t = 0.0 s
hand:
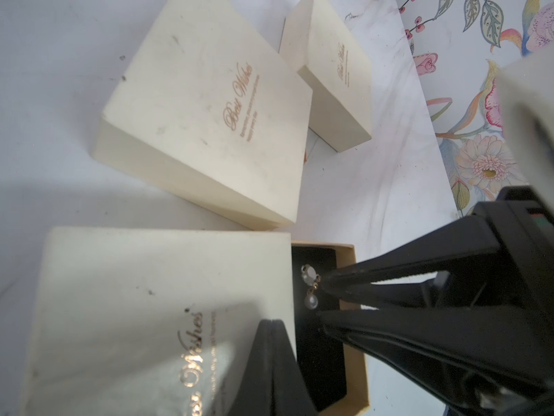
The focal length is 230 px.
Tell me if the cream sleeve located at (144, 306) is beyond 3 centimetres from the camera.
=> Yep.
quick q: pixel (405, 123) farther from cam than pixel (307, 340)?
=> Yep.
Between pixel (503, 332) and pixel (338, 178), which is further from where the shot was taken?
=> The farther one is pixel (338, 178).
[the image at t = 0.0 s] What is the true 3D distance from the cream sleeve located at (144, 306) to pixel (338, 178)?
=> I get 19.2 centimetres.
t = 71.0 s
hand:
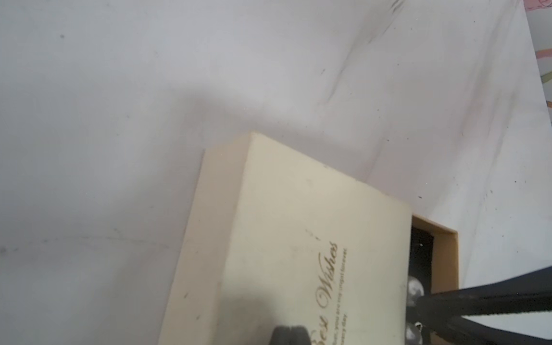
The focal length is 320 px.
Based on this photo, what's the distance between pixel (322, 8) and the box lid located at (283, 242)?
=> Close to 13.6 centimetres.
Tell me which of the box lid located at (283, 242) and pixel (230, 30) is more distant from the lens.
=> The farther one is pixel (230, 30).
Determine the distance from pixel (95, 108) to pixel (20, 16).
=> 3.1 centimetres
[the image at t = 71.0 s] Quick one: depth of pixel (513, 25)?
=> Close to 39.7 centimetres.
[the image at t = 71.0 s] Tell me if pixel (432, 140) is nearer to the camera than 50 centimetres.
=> Yep.
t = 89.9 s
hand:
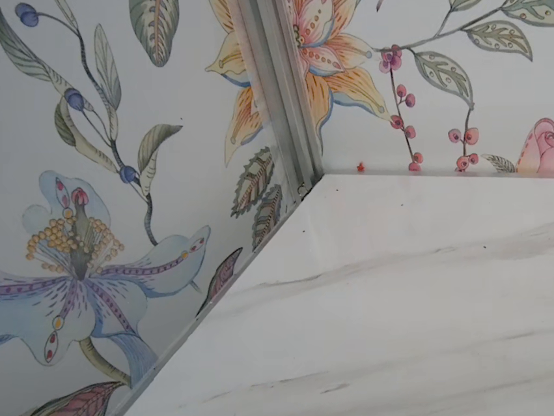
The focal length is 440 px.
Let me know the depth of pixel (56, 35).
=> It's 35.1 centimetres away.
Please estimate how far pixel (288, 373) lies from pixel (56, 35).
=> Close to 25.5 centimetres.
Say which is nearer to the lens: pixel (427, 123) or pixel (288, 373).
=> Pixel (288, 373) is closer to the camera.
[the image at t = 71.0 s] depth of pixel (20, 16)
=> It's roughly 9.9 centimetres from the lens.
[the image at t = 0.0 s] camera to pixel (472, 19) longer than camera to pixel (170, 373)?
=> Yep.
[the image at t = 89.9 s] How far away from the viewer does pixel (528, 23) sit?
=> Maybe 36.3 centimetres.
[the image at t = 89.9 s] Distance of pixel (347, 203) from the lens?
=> About 43.6 centimetres.
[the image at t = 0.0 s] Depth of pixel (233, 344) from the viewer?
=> Roughly 8.4 centimetres from the viewpoint.
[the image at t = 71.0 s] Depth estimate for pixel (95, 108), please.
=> I'd say 10.8 centimetres.
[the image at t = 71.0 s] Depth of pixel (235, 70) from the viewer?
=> Estimated at 14.1 centimetres.
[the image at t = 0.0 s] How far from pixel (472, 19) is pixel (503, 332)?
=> approx 69.0 centimetres
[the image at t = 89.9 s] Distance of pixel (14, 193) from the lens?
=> Around 34.1 centimetres.
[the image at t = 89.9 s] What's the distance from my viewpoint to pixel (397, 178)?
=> Roughly 44.5 centimetres from the viewpoint.
